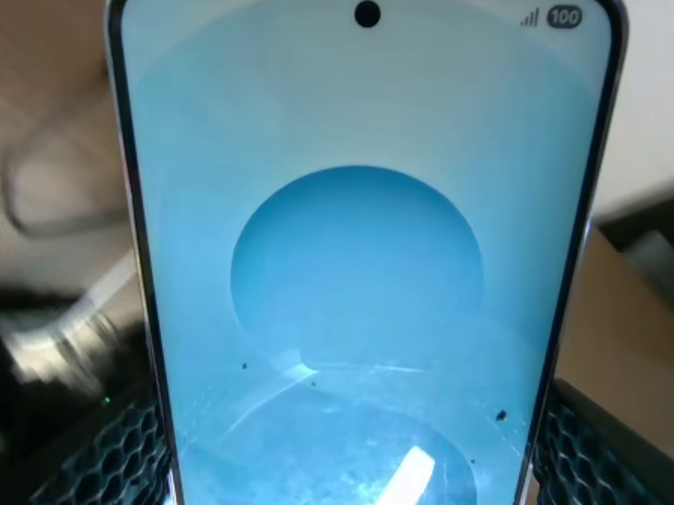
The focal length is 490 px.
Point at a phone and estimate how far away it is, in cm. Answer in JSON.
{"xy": [366, 107], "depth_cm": 6.8}
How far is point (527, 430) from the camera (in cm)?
9.0
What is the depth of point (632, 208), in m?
0.820
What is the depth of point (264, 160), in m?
0.071
